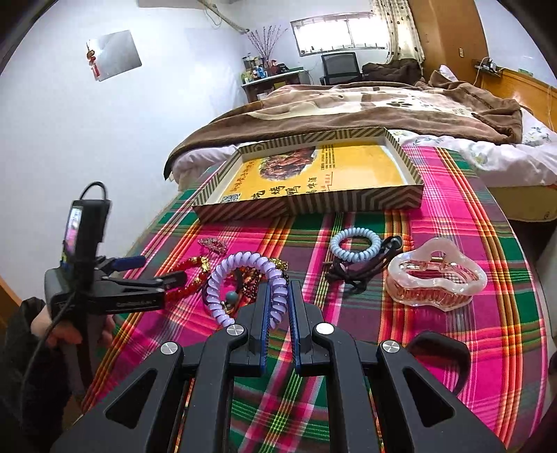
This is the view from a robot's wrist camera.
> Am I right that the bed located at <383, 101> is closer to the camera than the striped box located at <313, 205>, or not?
No
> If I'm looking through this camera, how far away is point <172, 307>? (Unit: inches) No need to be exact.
That's 9 in.
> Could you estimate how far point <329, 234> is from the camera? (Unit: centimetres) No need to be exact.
Roughly 24 cm.
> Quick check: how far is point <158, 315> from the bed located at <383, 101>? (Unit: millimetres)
About 1263 mm apart.
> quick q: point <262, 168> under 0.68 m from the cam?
Yes
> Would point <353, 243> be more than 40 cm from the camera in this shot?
No
